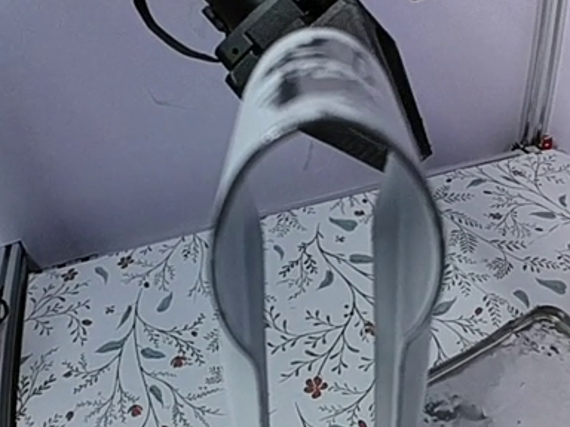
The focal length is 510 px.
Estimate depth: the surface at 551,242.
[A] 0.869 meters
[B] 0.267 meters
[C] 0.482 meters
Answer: C
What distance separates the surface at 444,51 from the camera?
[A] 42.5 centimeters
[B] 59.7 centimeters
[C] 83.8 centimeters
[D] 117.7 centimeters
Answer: B
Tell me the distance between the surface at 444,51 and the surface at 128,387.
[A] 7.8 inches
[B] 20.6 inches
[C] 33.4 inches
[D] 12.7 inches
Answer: B
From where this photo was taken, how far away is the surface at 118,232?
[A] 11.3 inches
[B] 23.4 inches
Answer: B
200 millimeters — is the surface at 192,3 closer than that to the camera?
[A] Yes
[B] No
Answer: B
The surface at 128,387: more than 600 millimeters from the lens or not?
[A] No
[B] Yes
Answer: A
